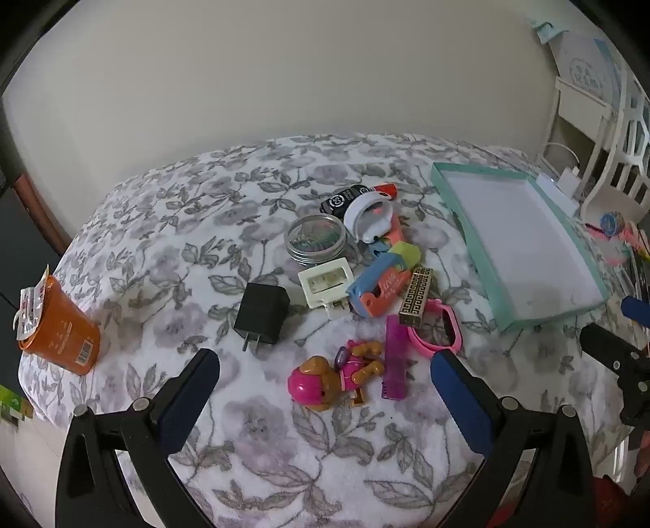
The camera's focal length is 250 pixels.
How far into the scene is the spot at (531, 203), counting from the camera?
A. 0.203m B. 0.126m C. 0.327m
C
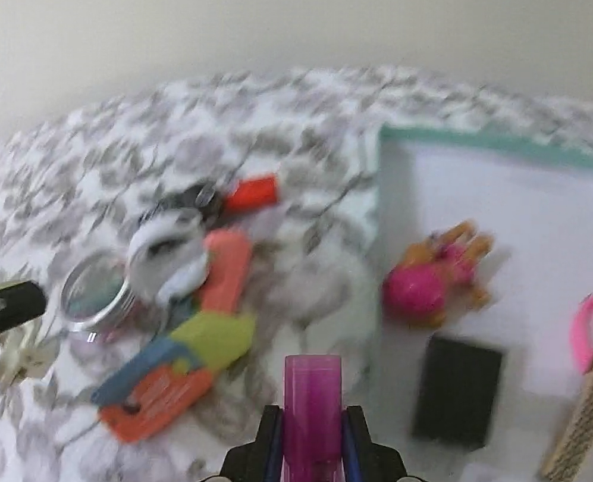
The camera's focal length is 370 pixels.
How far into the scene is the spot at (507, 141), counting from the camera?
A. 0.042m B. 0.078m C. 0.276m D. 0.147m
C
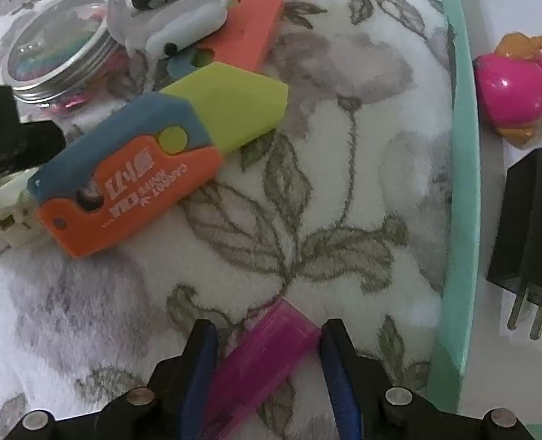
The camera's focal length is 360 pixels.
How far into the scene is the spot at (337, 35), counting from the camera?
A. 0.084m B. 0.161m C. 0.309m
B
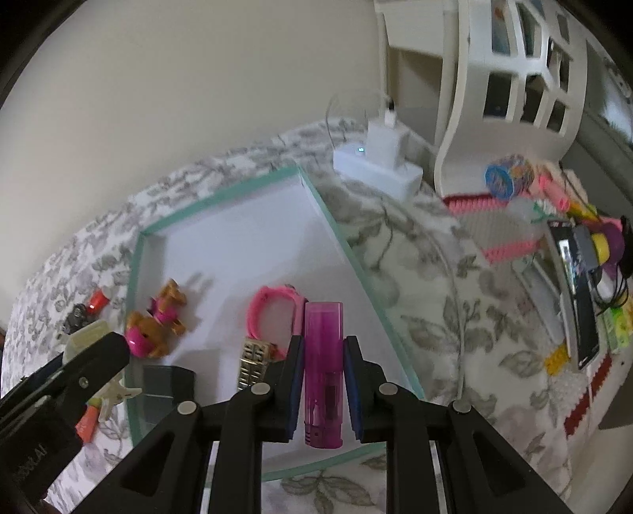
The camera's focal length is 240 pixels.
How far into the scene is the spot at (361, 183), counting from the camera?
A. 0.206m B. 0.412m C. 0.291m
C
